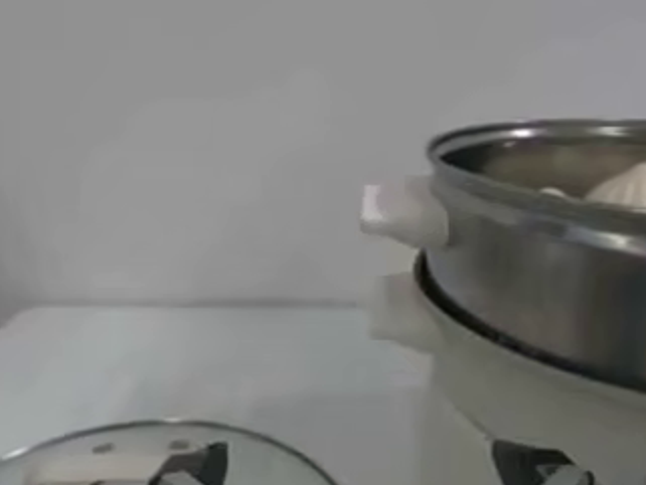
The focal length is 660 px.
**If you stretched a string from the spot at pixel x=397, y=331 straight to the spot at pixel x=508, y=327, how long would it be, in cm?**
7.9

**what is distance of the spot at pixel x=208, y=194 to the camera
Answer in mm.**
697

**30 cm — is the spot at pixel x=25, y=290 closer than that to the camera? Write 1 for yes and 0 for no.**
0

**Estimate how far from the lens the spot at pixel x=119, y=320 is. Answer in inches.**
27.2

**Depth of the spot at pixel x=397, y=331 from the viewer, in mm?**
370

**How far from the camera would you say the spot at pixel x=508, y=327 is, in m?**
0.304

